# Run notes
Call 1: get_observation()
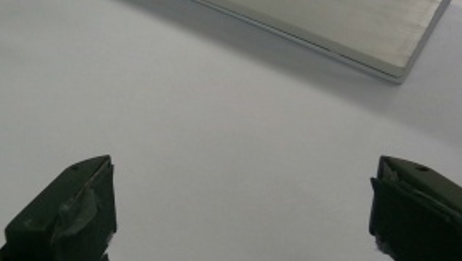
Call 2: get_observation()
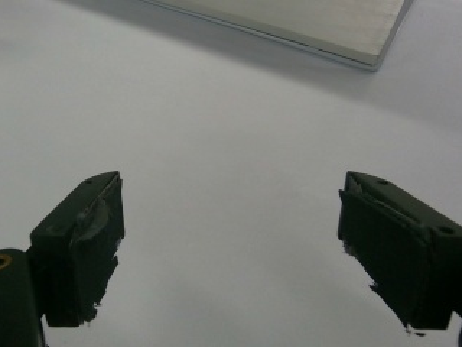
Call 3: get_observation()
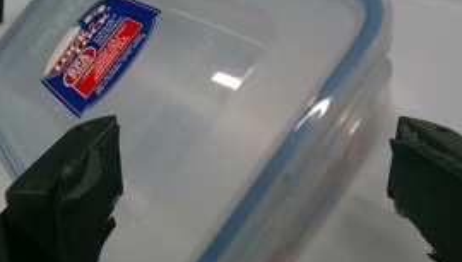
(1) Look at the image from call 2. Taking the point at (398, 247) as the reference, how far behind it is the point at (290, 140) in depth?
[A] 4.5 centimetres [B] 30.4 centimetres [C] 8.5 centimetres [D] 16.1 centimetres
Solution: D
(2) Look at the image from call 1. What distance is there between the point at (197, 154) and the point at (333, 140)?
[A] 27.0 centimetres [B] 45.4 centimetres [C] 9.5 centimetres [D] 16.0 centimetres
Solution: C
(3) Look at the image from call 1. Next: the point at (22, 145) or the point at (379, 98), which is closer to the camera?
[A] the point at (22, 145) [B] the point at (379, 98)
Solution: A
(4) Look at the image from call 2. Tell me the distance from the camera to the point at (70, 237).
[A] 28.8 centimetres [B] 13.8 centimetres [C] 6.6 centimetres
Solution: C
